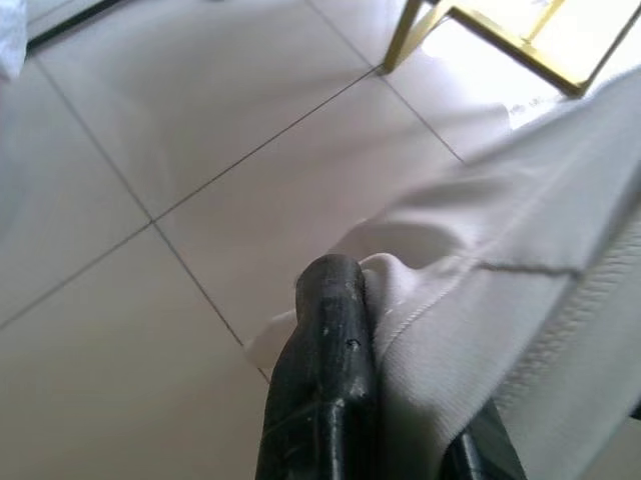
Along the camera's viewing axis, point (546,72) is 932 millimeters out.
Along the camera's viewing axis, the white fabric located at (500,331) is 67 millimeters out.
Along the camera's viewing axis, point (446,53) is 914 millimeters out.
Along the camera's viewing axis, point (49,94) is 839 millimeters out.
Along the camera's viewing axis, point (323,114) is 854 millimeters out.
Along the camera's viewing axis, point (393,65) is 880 millimeters out.
